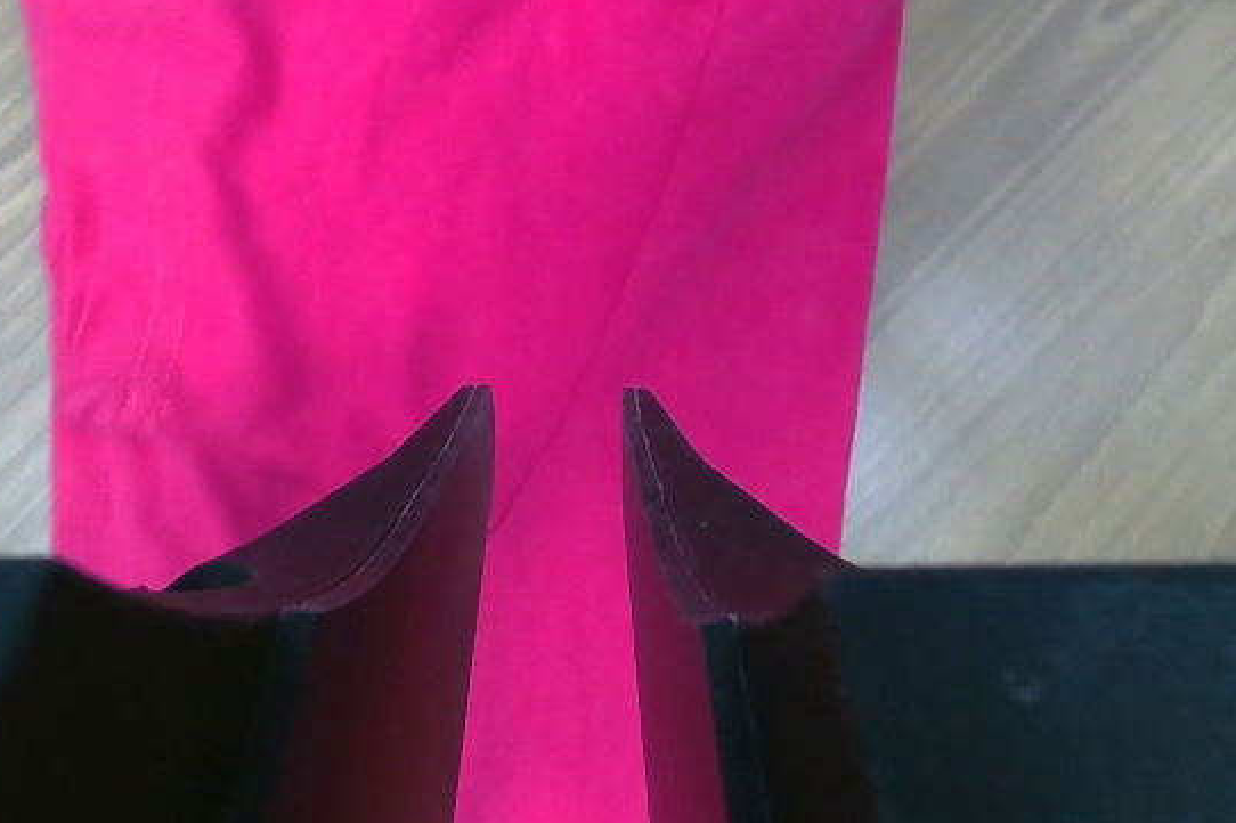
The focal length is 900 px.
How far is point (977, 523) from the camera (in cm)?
24.6
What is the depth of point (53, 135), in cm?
19.6
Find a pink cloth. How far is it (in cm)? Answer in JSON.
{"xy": [466, 60], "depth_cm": 21.8}
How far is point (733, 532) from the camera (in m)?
0.085
